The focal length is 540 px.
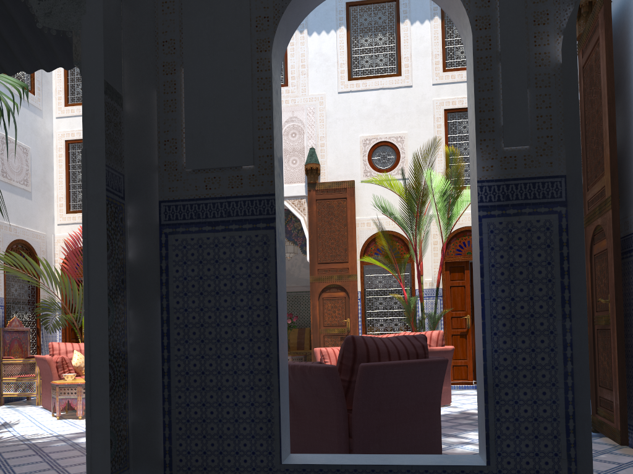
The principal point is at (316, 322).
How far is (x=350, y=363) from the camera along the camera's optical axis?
255cm

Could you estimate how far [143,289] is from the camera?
6.63 ft

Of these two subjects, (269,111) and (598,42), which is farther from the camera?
(598,42)

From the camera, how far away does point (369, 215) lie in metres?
6.52

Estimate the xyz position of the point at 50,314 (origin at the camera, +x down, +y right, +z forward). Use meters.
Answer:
(-0.10, -3.22, 6.57)

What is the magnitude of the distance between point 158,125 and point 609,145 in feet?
7.76

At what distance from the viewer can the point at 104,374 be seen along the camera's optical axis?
1.72m

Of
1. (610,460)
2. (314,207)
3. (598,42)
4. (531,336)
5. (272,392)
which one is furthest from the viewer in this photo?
(314,207)

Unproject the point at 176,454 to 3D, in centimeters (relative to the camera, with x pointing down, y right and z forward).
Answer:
(48, -51, 198)

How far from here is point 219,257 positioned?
197cm

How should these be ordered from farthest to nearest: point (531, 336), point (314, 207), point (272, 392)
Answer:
1. point (314, 207)
2. point (272, 392)
3. point (531, 336)

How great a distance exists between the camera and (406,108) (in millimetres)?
6485

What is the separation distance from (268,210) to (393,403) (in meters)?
1.16

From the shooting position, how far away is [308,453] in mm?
2695

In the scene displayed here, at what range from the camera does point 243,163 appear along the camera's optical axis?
196 centimetres

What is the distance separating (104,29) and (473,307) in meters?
5.34

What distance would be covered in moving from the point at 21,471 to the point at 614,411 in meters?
3.22

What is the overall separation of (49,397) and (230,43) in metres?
4.37

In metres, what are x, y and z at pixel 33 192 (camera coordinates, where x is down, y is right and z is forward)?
(-1.60, -3.50, 6.69)

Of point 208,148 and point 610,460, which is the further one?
point 610,460

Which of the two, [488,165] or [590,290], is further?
[590,290]

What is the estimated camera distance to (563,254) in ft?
5.91

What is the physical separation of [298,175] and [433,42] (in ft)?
7.32
